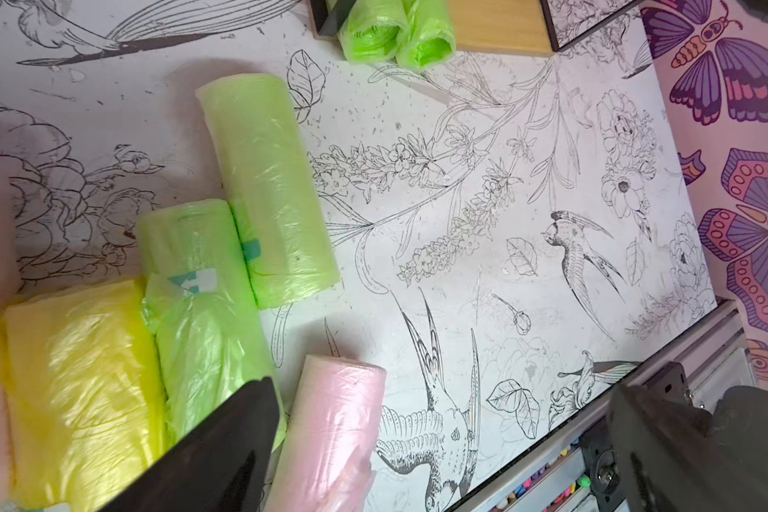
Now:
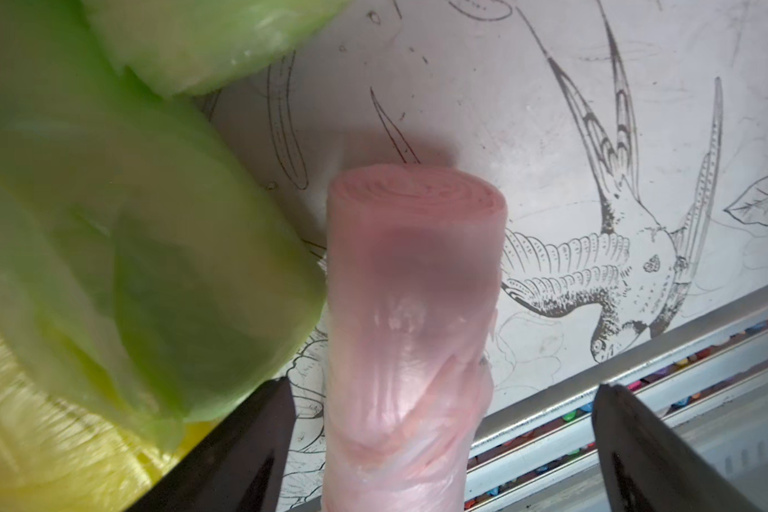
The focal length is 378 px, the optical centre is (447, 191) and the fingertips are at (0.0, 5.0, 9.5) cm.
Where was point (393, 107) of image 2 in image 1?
[333, 327]
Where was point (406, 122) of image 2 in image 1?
[337, 335]
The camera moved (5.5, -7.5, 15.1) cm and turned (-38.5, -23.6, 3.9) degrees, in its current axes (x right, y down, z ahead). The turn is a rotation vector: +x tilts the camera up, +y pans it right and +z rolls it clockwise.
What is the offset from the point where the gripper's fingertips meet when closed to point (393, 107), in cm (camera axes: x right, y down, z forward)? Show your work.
Match in image 1: (333, 327)
Lens distortion: small
Corrected for the turn = (333, 327) rotated by (38.5, 23.6, -3.9) degrees = (499, 61)
Parallax in x = 499 - 393 = 106 px
Pixels from centre = 499 - 447 = 52 px
Depth = (focal length * move right - pixels from centre * move ahead) / parallax = (378 * 5.5 - 52 * 15.1) / 106 = (2079 - 785.2) / 106 = 1293.8 / 106 = 12.2 cm
Right of the camera = (x - centre x) * depth / focal length = (393 - 447) * 12.2 / 378 = -1.7 cm
Down from the camera = (y - centre y) * depth / focal length = (107 - 191) * 12.2 / 378 = -2.7 cm
Offset = (right, down, depth) - fingertips = (-1.7, -2.7, 12.2) - (0.0, 5.0, 9.5) = (-1.7, -7.7, 2.7) cm
Would the fingertips close on that exact spot? no
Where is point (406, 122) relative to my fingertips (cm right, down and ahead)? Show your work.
Match in image 1: (337, 335)
Lens distortion: small
Corrected for the turn = (337, 335) rotated by (38.5, 23.6, -3.9) degrees = (503, 68)
Parallax in x = 503 - 406 = 97 px
Pixels from centre = 503 - 447 = 56 px
Depth = (focal length * move right - pixels from centre * move ahead) / parallax = (378 * 5.5 - 56 * 15.1) / 97 = (2079 - 845.6) / 97 = 1233.4 / 97 = 12.7 cm
Right of the camera = (x - centre x) * depth / focal length = (406 - 447) * 12.7 / 378 = -1.4 cm
Down from the camera = (y - centre y) * depth / focal length = (122 - 191) * 12.7 / 378 = -2.3 cm
Offset = (right, down, depth) - fingertips = (-1.4, -2.3, 12.7) - (0.0, 5.0, 9.5) = (-1.4, -7.3, 3.2) cm
Would the fingertips close on that exact spot? no
